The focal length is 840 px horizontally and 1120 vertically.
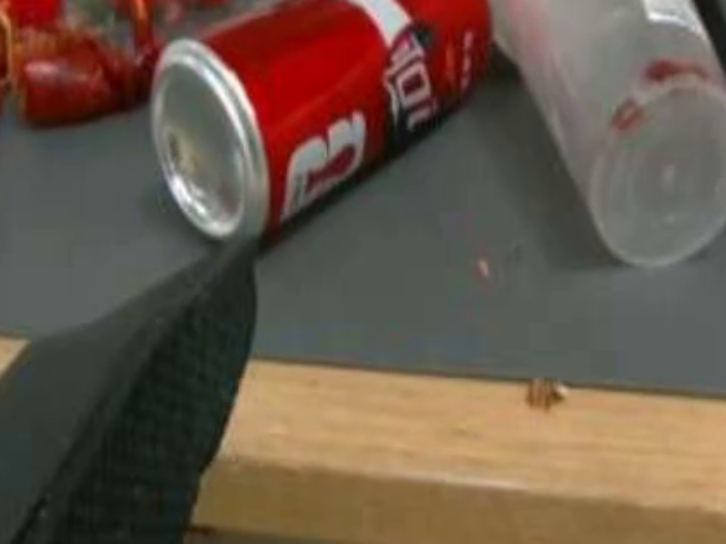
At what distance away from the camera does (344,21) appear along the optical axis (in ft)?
1.026

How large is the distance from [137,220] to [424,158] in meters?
0.110

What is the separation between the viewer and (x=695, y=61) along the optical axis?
0.847ft

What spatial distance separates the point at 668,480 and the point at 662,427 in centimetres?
1.7

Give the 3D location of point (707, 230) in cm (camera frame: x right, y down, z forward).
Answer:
(12.1, -1.0, 27.9)

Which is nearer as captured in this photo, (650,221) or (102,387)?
(102,387)

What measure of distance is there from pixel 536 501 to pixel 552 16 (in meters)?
0.151

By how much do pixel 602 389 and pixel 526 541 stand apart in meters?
0.045

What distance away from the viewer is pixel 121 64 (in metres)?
0.381

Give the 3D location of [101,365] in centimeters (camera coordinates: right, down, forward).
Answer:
(-2.6, 0.7, 9.4)

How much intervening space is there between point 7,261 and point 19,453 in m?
0.240

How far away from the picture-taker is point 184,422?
103 mm

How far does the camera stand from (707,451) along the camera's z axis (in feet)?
0.728

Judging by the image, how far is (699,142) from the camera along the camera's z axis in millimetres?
262

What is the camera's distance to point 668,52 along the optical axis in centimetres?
26.1

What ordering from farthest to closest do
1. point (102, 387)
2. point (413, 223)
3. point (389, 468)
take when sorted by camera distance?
point (413, 223)
point (389, 468)
point (102, 387)

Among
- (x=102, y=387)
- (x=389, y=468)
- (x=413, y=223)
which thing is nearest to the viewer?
(x=102, y=387)

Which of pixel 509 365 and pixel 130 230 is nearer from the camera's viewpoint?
pixel 509 365

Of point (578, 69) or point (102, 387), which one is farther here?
point (578, 69)

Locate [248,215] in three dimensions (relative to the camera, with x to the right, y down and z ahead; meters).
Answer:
(-0.037, -0.014, 0.293)

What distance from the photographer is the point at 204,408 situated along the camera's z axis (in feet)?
0.356

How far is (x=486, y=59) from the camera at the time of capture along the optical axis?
0.379 meters
